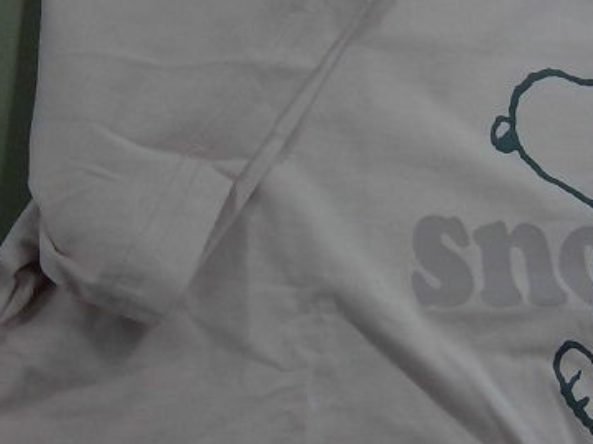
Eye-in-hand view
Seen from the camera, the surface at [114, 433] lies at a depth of 24 cm.
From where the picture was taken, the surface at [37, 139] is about 25 cm away.
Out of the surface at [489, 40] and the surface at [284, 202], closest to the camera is the surface at [284, 202].
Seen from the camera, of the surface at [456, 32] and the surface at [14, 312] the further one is the surface at [456, 32].
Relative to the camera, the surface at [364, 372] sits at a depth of 27 cm.
